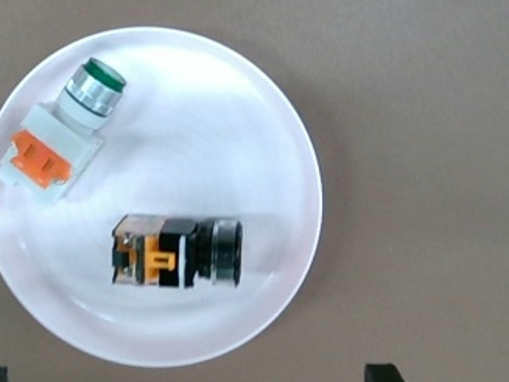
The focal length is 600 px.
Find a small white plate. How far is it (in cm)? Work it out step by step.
Location: (248, 100)
Endpoints: (151, 28), (151, 367)
Apparent span = 367 − 28 = 339 px
Real span ≈ 18.4 cm
Distance = focal length × real span / apparent span = 600 × 18.4 / 339 = 32.6 cm
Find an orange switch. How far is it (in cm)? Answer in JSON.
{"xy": [178, 254], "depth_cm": 30.4}
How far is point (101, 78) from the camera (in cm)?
30.6
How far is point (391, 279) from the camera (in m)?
0.33
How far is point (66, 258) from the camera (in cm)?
34.5
